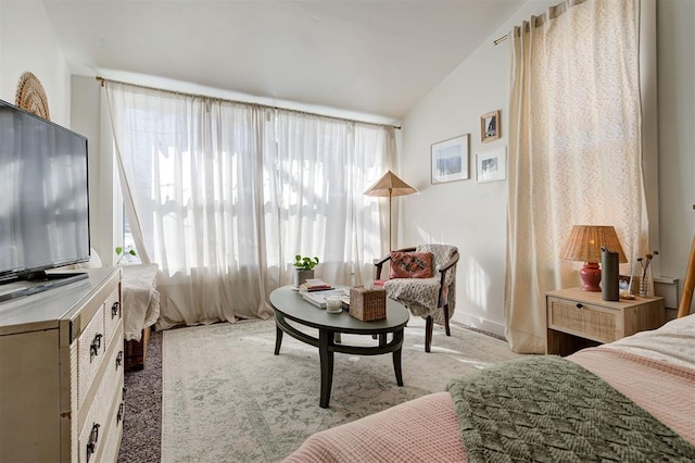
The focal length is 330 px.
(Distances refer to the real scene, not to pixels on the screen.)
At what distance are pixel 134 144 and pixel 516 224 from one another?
3652mm

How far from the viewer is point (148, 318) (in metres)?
2.29

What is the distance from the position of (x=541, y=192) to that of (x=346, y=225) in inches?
90.3

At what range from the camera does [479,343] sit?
294 centimetres

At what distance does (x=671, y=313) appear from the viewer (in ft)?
6.81

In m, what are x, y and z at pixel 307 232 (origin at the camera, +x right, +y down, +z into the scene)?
(-0.49, 0.01, 4.12)

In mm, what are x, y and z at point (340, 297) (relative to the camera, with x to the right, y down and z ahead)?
(-50, 462, 2348)

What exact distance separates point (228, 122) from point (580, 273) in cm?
356

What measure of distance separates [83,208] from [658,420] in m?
2.04

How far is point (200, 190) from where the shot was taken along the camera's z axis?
3531 millimetres

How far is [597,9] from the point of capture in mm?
2303

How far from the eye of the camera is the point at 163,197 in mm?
3400

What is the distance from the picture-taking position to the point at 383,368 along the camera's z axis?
241cm

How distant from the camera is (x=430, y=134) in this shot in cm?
404

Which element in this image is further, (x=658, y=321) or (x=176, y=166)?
(x=176, y=166)

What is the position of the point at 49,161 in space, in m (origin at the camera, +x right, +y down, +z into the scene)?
(-1.08, -0.25, 1.21)

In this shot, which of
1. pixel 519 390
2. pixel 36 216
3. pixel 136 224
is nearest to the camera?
pixel 519 390

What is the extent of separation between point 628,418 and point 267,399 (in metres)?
1.82

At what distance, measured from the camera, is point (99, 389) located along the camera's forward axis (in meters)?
1.09

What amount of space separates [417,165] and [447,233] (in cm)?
103

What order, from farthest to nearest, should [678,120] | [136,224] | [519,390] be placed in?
[136,224] → [678,120] → [519,390]

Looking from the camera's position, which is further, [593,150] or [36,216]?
[593,150]
